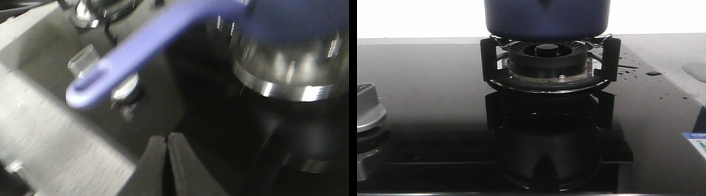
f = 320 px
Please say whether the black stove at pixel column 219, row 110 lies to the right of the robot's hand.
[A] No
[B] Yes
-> [B]
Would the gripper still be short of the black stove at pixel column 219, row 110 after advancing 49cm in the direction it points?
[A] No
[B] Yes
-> [A]
